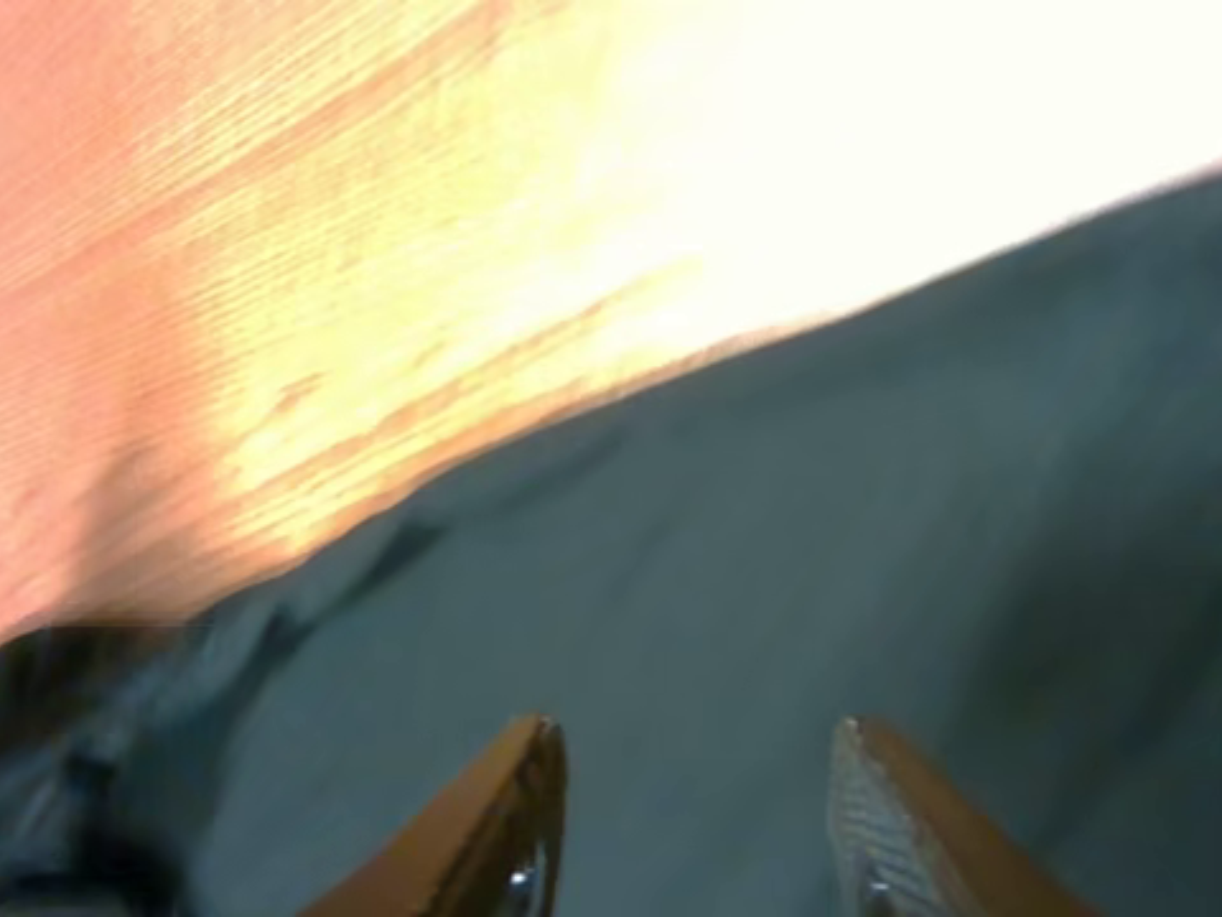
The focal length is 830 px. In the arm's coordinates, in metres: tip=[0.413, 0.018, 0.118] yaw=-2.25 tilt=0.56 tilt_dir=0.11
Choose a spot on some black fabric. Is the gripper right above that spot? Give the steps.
Black fabric: pixel (1078, 518)
Where the gripper would land: (900, 576)
Gap right in the image ≈ 0.040 m
Gap up in the image ≈ 0.017 m
Image right, in the arm's axes = (cos(yaw), sin(yaw)) = (cos(-2.25), sin(-2.25)) = (-0.628, -0.778)
Image up, in the arm's axes = (-sin(yaw), cos(yaw)) = (0.778, -0.628)
Move = gap right × image right + gap up × image up = 0.040 × (-0.628, -0.778) + 0.017 × (0.778, -0.628) = (-0.012, -0.042) m
New position = tip + move = (0.413, 0.018) + (-0.012, -0.042) = (0.401, -0.024) m
Length of the move = √((-0.012)² + (-0.042)²) = 0.044 m
Lined up (within 0.02 m)? 0.044 ≥ 0.02, so no
